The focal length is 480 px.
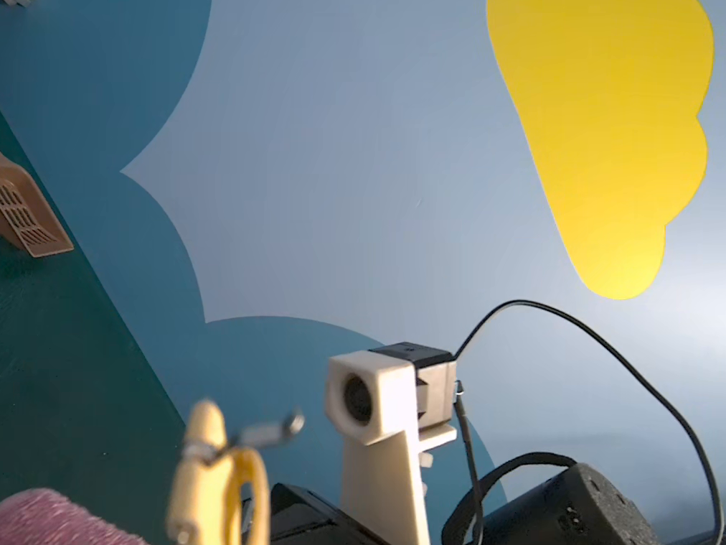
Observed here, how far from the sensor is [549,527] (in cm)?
24.7

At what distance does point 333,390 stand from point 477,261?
1.443 ft

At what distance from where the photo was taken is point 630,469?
677mm

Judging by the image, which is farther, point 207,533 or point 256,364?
point 256,364

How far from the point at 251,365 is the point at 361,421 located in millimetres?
448

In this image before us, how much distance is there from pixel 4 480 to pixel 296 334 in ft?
1.287

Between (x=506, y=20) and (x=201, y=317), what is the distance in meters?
0.449

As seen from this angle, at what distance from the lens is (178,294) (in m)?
0.610

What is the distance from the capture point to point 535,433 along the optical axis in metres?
0.665

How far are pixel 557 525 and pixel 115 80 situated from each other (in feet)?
1.988

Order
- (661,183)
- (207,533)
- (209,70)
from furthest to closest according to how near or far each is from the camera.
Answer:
(661,183) → (209,70) → (207,533)

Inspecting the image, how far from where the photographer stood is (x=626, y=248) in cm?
63.6

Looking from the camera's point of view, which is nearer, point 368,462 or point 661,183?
point 368,462

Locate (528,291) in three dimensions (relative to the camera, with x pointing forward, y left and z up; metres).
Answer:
(0.638, -0.182, -0.029)

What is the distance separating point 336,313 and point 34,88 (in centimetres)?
46.1

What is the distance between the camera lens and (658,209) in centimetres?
63.2

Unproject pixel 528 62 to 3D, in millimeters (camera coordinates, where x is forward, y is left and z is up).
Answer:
(603, -155, 192)

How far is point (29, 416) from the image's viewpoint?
0.331 metres

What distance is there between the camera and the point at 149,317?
0.609m

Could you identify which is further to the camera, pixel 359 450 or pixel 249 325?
pixel 249 325

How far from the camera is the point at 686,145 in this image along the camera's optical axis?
62.4cm

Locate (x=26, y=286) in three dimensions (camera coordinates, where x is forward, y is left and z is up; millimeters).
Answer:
(408, 324, -8)

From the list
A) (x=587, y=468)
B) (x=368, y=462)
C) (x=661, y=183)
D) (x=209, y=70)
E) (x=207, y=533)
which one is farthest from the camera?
(x=661, y=183)
